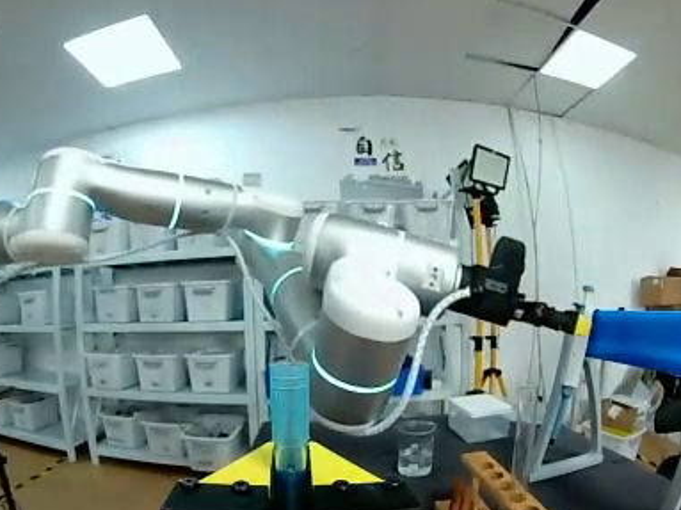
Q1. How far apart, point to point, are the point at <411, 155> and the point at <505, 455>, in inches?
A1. Measured in 3D, the distance from the point at <411, 155> to the point at <505, 455> is 95.4 inches.

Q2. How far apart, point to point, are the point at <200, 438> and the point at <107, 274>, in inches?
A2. Measured in 3D, the distance from the point at <200, 438> to the point at <107, 274> is 58.1 inches.

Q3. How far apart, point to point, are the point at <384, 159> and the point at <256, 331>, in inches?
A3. Measured in 3D, the distance from the point at <384, 159> to the point at <256, 331> is 61.0 inches.

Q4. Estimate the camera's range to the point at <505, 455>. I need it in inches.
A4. Measured from the camera, the point at <505, 455> is 22.3 inches away.

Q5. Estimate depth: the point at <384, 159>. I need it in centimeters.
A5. From the viewpoint of this photo, the point at <384, 159> is 269.8 centimeters away.

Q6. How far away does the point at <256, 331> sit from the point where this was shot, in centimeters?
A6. From the lens, the point at <256, 331> is about 198.1 centimeters away.

